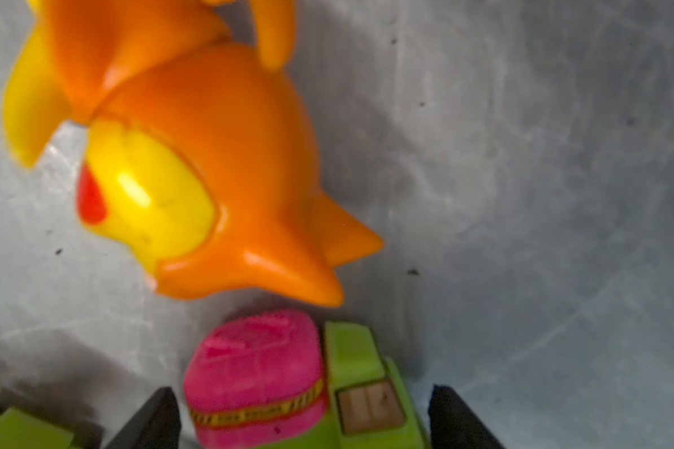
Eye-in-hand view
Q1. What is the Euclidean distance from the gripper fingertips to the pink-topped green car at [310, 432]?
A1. About 0.020 meters straight-line.

